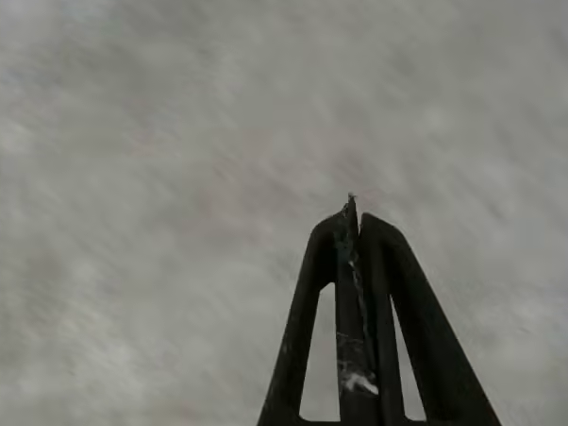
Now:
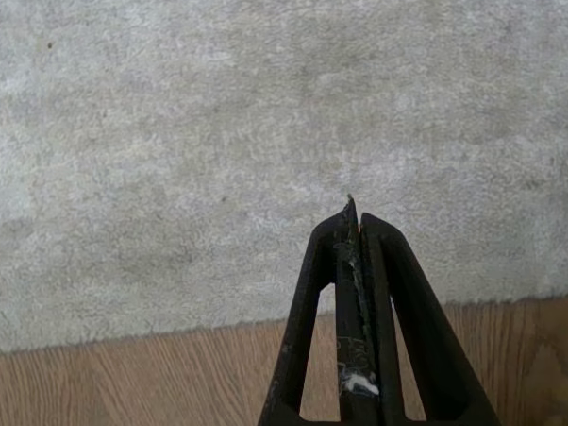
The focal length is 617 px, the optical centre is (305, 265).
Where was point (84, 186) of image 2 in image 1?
out of view
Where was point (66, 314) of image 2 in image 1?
out of view
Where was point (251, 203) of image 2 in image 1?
out of view
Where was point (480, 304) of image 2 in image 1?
out of view
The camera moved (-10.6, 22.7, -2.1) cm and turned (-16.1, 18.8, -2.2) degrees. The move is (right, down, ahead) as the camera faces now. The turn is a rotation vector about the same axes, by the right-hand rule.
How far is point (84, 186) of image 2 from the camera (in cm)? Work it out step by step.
Match in image 1: out of view, so can't triangulate
Estimated depth ≈ 47.1 cm
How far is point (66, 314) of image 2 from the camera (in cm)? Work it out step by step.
Match in image 1: out of view, so can't triangulate
Estimated depth ≈ 52.0 cm
